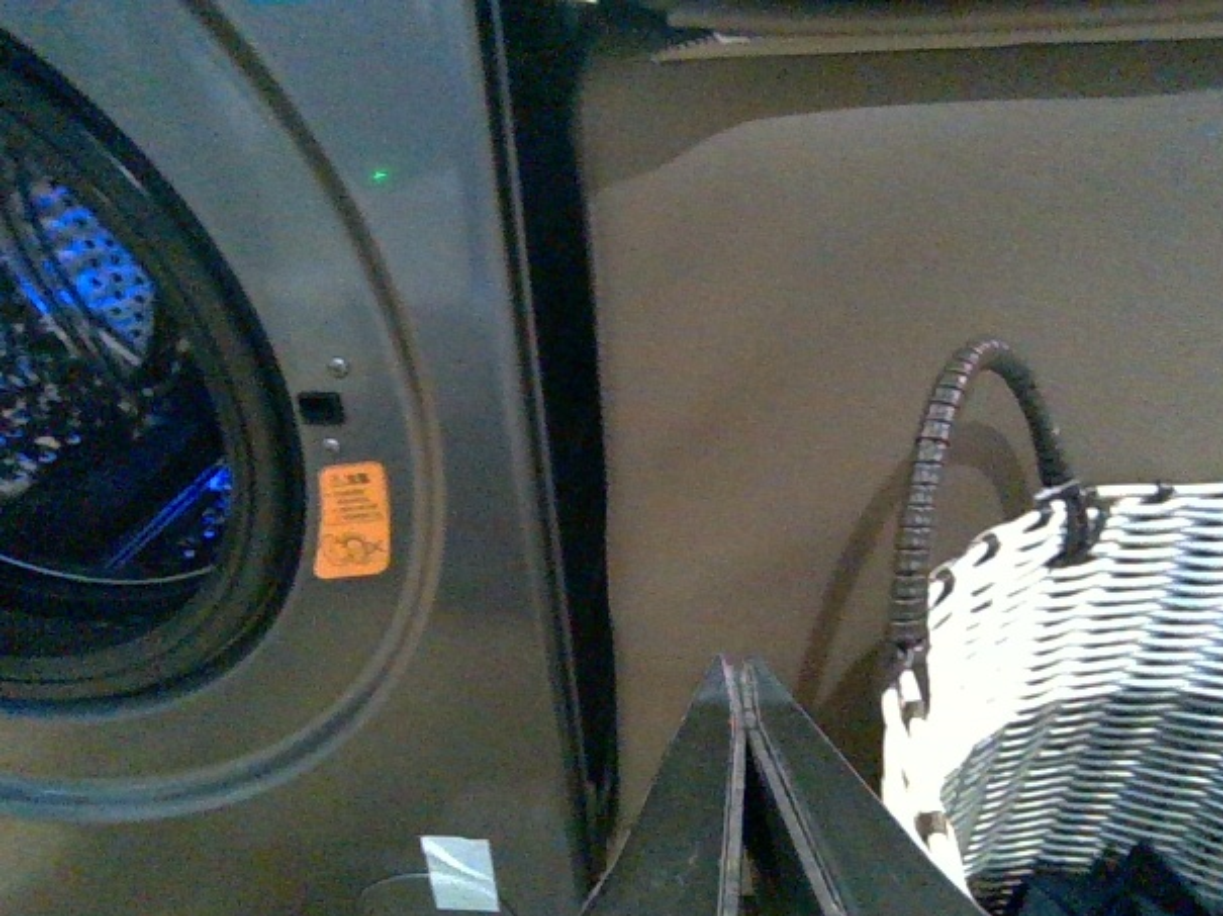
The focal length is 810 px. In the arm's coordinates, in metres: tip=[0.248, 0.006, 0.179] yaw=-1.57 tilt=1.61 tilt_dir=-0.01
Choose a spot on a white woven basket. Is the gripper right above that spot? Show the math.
White woven basket: pixel (1133, 670)
Spot straight below the gripper: (710, 675)
Error right in the picture ≈ 0.190 m
Error up in the picture ≈ 0.182 m
Picture right, in the arm's axes = (cos(yaw), sin(yaw)) = (cos(-1.57), sin(-1.57)) = (0.001, -1.000)
Picture up, in the arm's axes = (-sin(yaw), cos(yaw)) = (1.000, 0.001)
Move = error right * picture right + error up * picture up = 0.190 * (0.001, -1.000) + 0.182 * (1.000, 0.001) = (0.182, -0.190) m
New position = tip + move = (0.248, 0.006) + (0.182, -0.190) = (0.430, -0.184) m
Length of the move = sqrt(0.182^2 + (-0.190)^2) = 0.263 m
Lined up (within 0.02 m)? 0.263 >= 0.02, so no
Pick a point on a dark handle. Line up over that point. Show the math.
Dark handle: pixel (932, 449)
Spot straight below the gripper: (710, 675)
Error right in the picture ≈ 0.068 m
Error up in the picture ≈ 0.118 m
Picture right, in the arm's axes = (cos(yaw), sin(yaw)) = (cos(-1.57), sin(-1.57)) = (0.001, -1.000)
Picture up, in the arm's axes = (-sin(yaw), cos(yaw)) = (1.000, 0.001)
Move = error right * picture right + error up * picture up = 0.068 * (0.001, -1.000) + 0.118 * (1.000, 0.001) = (0.118, -0.068) m
New position = tip + move = (0.248, 0.006) + (0.118, -0.068) = (0.366, -0.062) m
Length of the move = sqrt(0.118^2 + (-0.068)^2) = 0.136 m
Lined up before moving (within 0.02 m)? 0.136 >= 0.02, so no
